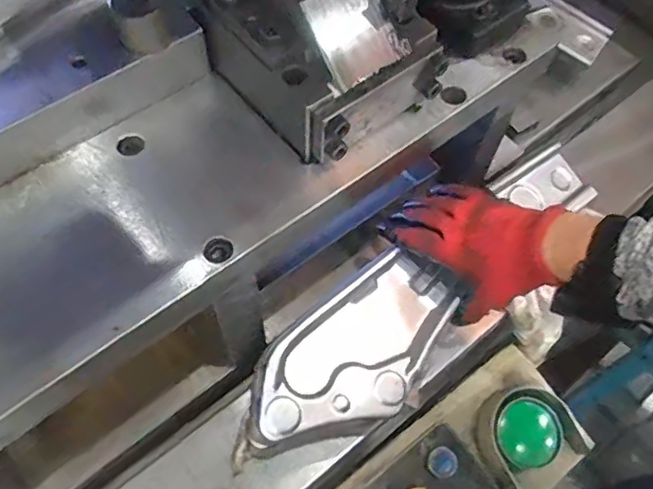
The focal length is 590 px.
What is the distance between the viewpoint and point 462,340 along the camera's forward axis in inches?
26.12

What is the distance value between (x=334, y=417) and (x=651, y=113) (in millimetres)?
671

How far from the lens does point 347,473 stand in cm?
59.0

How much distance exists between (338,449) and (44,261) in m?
0.325

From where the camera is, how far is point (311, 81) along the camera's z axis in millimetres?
424

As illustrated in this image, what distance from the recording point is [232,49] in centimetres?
45.8

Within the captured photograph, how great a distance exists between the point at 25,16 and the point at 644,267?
1.686 ft

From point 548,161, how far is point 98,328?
1.645ft

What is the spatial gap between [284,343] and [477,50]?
12.35 inches

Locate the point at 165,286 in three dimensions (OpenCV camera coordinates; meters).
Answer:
(-0.147, 0.039, 0.543)

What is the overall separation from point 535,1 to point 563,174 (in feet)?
1.144

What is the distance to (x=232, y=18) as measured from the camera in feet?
1.437

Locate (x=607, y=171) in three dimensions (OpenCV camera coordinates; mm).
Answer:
(414, -107, 877)

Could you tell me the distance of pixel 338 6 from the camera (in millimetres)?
422

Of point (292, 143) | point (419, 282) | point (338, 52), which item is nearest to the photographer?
point (338, 52)

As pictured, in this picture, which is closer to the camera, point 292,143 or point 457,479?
point 292,143

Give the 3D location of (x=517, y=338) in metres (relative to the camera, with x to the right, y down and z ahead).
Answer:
(0.215, 0.106, 0.670)

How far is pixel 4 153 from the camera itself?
471 millimetres

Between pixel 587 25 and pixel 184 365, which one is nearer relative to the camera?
pixel 184 365

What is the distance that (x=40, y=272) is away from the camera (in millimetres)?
497

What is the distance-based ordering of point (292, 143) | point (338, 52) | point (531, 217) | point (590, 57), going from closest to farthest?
point (338, 52) < point (292, 143) < point (531, 217) < point (590, 57)

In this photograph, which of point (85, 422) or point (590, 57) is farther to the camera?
point (590, 57)

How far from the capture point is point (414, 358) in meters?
0.543
